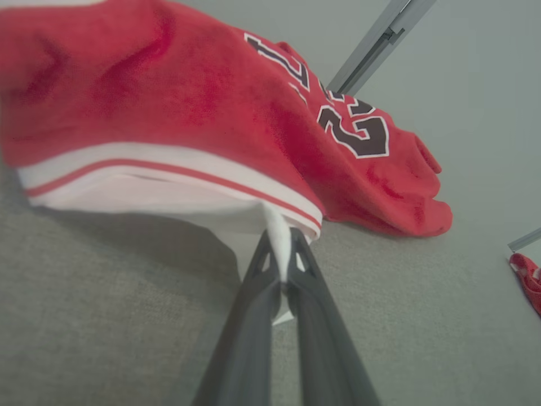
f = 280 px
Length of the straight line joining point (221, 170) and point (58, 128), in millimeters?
63 millimeters
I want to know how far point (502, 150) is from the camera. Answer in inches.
29 inches
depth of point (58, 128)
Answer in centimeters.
11 centimeters
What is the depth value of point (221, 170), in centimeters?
13 centimeters
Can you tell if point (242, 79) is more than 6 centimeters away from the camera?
yes
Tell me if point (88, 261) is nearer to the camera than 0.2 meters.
yes
